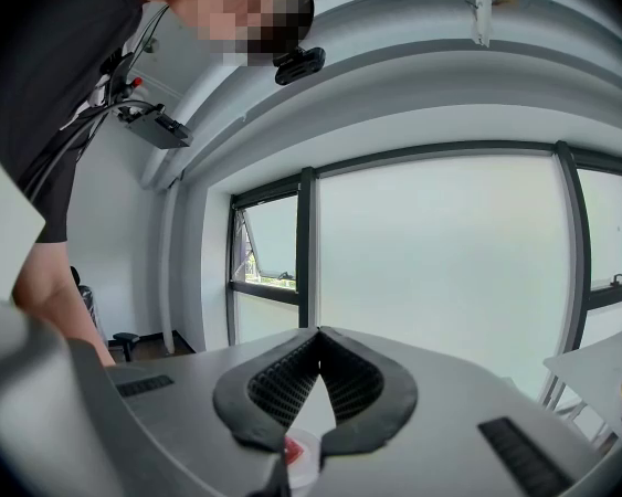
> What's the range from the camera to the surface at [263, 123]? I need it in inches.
~35.5 in
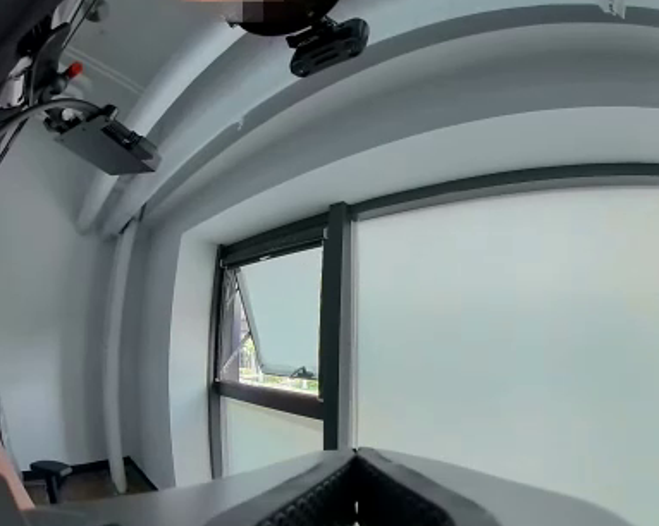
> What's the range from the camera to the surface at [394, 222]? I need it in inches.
~41.9 in
